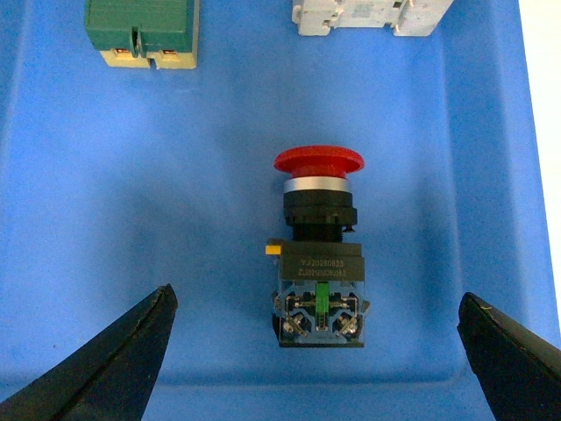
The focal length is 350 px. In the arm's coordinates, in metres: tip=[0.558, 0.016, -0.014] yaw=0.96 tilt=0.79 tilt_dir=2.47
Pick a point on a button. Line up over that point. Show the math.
Button: at (318, 253)
Where the gripper would land: (298, 293)
Gap right in the image ≈ 0.007 m
Gap up in the image ≈ 0.014 m
Image right, in the arm's axes = (cos(yaw), sin(yaw)) = (cos(0.96), sin(0.96)) = (0.574, 0.819)
Image up, in the arm's axes = (-sin(yaw), cos(yaw)) = (-0.819, 0.574)
Move = gap right × image right + gap up × image up = 0.007 × (0.574, 0.819) + 0.014 × (-0.819, 0.574) = (-0.007, 0.014) m
Target = tip + move = (0.558, 0.016) + (-0.007, 0.014) = (0.551, 0.030) m
Distance to move = √((-0.007)² + 0.014²) = 0.016 m
Lined up before the move (within 0.02 m)? 0.016 < 0.02, so yes
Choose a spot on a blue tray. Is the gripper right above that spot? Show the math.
Blue tray: at (106, 218)
Where the gripper would land: (298, 293)
Gap right in the image ≈ -0.084 m
Gap up in the image ≈ 0.033 m
Image right, in the arm's axes = (cos(yaw), sin(yaw)) = (cos(0.96), sin(0.96)) = (0.574, 0.819)
Image up, in the arm's axes = (-sin(yaw), cos(yaw)) = (-0.819, 0.574)
Move = gap right × image right + gap up × image up = -0.084 × (0.574, 0.819) + 0.033 × (-0.819, 0.574) = (-0.075, -0.050) m
Target = tip + move = (0.558, 0.016) + (-0.075, -0.050) = (0.483, -0.034) m
Distance to move = √((-0.075)² + (-0.050)²) = 0.090 m
Lined up (within 0.02 m)? 0.090 ≥ 0.02, so no
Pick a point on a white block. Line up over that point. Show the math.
White block: at (368, 13)
Where the gripper would land: (298, 293)
Gap right in the image ≈ 0.036 m
Gap up in the image ≈ 0.137 m
Image right, in the arm's axes = (cos(yaw), sin(yaw)) = (cos(0.96), sin(0.96)) = (0.574, 0.819)
Image up, in the arm's axes = (-sin(yaw), cos(yaw)) = (-0.819, 0.574)
Move = gap right × image right + gap up × image up = 0.036 × (0.574, 0.819) + 0.137 × (-0.819, 0.574) = (-0.092, 0.108) m
Target = tip + move = (0.558, 0.016) + (-0.092, 0.108) = (0.466, 0.124) m
Distance to move = √((-0.092)² + 0.108²) = 0.142 m
Lined up before the move (within 0.02 m)? 0.142 ≥ 0.02, so no
